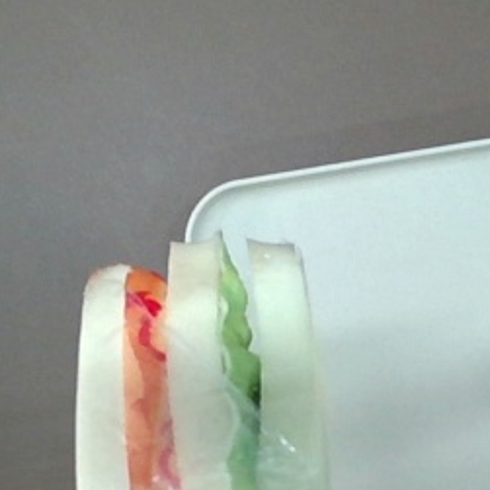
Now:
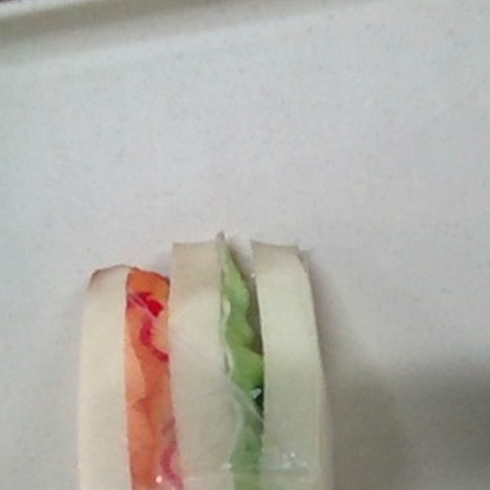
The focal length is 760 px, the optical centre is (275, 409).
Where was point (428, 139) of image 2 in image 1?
[437, 220]
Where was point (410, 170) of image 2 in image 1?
[431, 233]
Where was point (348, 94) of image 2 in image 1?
[404, 203]
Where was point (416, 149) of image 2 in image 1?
[433, 225]
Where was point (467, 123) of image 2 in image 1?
[453, 214]
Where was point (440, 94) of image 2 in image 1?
[441, 202]
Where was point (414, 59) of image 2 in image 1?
[431, 188]
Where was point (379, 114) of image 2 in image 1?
[417, 210]
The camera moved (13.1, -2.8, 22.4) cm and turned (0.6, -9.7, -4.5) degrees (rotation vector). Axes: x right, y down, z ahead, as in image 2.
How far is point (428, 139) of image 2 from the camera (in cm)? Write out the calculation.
Same point in image 1: (437, 220)
Lens distortion: small
With the camera's turn undone = (437, 220) rotated by (-0.6, 9.7, 4.5) degrees = (592, 238)
Shift in x = 592 − 428 = 164 px
Pixels from centre = 592 − 275 = 317 px
Depth = (focal length × move right − pixels from centre × move ahead) / shift = (760 × 13.1 − 317 × 22.4) / 164 = (9956 − 7100.8) / 164 = 2855.2 / 164 = 17.4 cm
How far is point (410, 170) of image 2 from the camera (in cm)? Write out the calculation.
Same point in image 1: (431, 233)
Lens distortion: small
With the camera's turn undone = (431, 233) rotated by (-0.6, 9.7, 4.5) degrees = (585, 251)
Shift in x = 585 − 410 = 175 px
Pixels from centre = 585 − 275 = 310 px
Depth = (focal length × move right − pixels from centre × move ahead) / shift = (760 × 13.1 − 310 × 22.4) / 175 = (9956 − 6944) / 175 = 3012 / 175 = 17.2 cm
